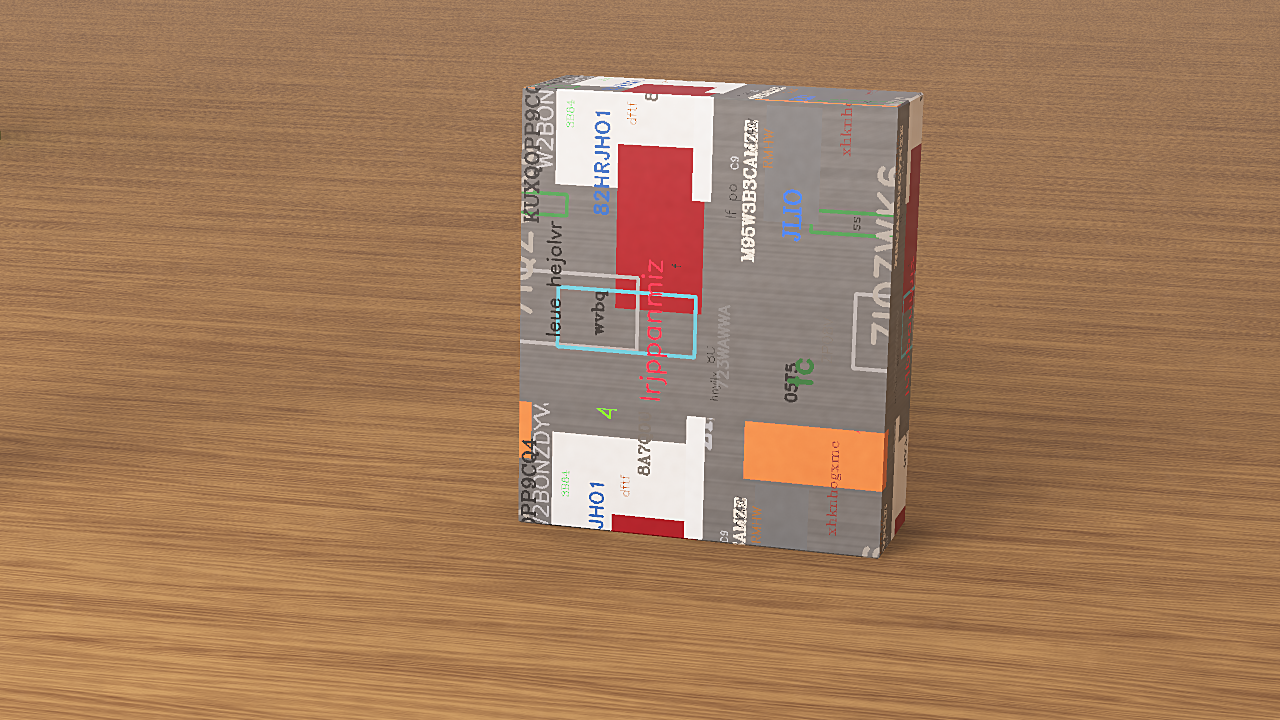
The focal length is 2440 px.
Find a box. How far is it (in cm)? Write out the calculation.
Location: (718, 310)
Endpoints: (703, 540), (723, 83)
Size in pixels = √((723 - 703)² + (540 - 83)²) = 457 px
True size ≈ 19.9 cm
Depth = focal length × true size / size in pixels = 2440 × 19.9 / 457 = 106.2 cm
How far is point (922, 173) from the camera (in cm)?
222.7
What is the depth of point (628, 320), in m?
1.05
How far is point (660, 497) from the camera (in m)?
1.07
